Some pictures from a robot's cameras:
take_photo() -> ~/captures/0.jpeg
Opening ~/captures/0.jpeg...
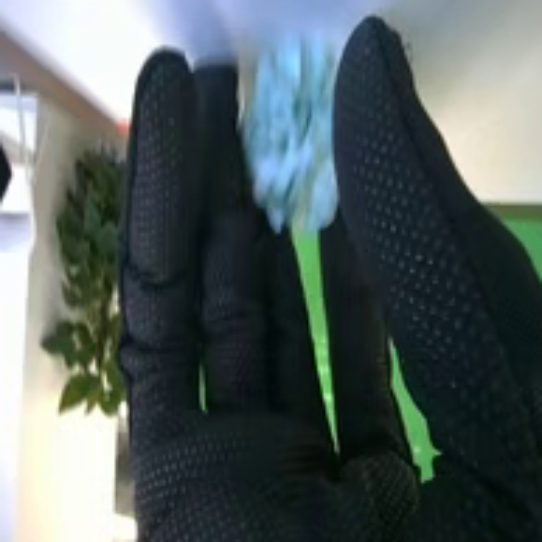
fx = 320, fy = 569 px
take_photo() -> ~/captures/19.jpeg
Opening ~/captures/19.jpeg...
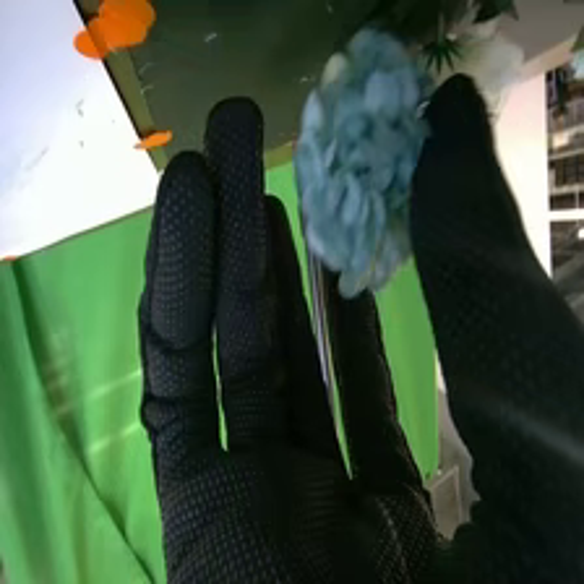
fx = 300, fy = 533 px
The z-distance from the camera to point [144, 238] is 1.17 meters.
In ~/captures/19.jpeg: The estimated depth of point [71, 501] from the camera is 1.09 meters.
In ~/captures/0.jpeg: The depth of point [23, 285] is 2.27 meters.
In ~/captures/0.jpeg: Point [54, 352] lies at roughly 2.40 meters from the camera.
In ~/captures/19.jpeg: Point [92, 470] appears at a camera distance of 1.13 meters.
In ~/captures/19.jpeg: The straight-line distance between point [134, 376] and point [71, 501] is 0.32 meters.
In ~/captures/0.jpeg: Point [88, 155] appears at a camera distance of 2.63 meters.
